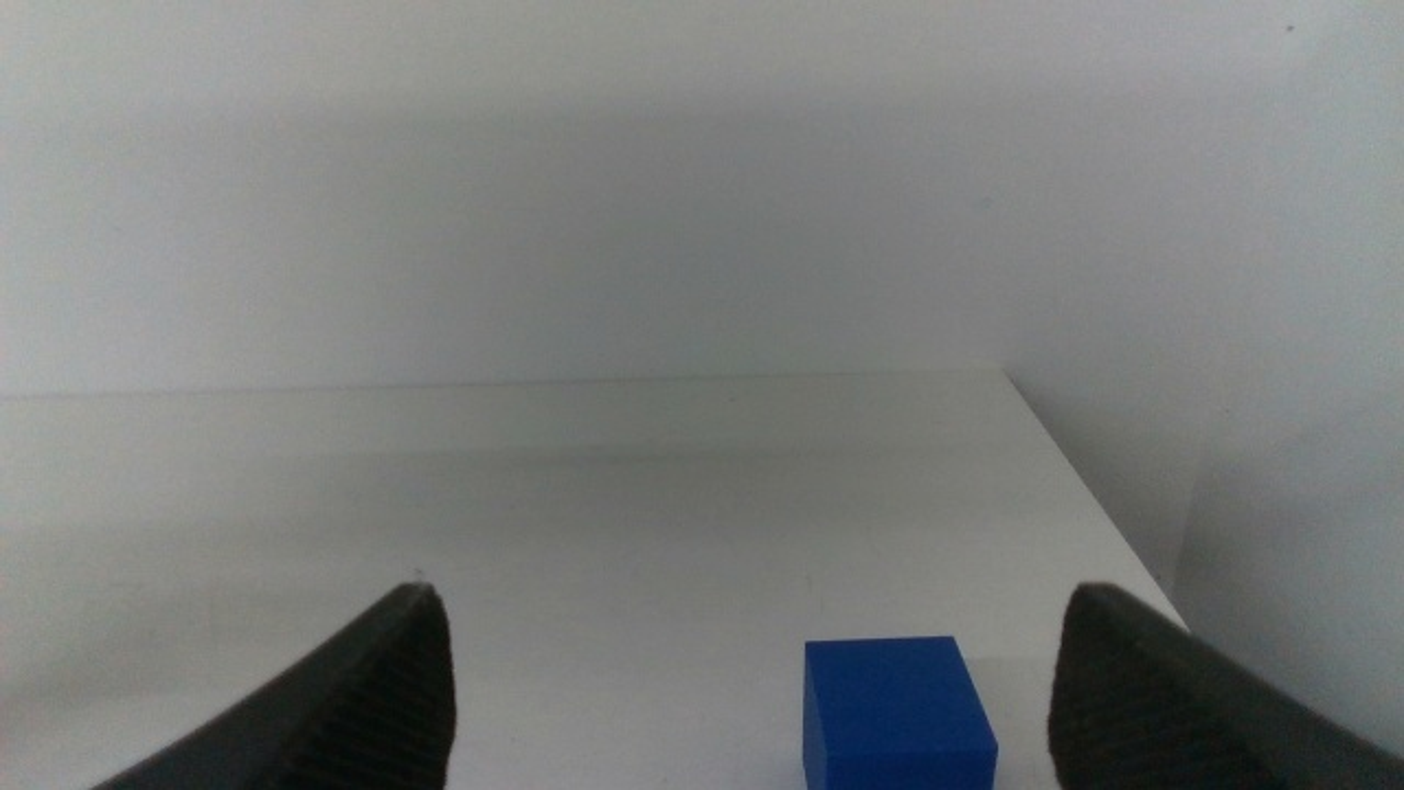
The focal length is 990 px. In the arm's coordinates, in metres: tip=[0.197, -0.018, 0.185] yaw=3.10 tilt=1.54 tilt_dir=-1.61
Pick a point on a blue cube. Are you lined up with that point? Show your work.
Blue cube: at (896, 707)
Going straight down, the gripper lands: below the picture
Offset right in the picture ≈ 0.051 m
Offset up in the picture ≈ 0.154 m
Picture right, in the arm's axes = (cos(yaw), sin(yaw)) = (cos(3.10), sin(3.10)) = (-0.999, 0.042)
Picture up, in the arm's axes = (-sin(yaw), cos(yaw)) = (-0.042, -0.999)
Move = offset right * picture right + offset up * picture up = 0.051 * (-0.999, 0.042) + 0.154 * (-0.042, -0.999) = (-0.057, -0.152) m
Target = tip + move = (0.197, -0.018) + (-0.057, -0.152) = (0.140, -0.170) m
Length of the move = sqrt((-0.057)^2 + (-0.152)^2) = 0.162 m
Lined up (within 0.02 m)? 0.162 >= 0.02, so no
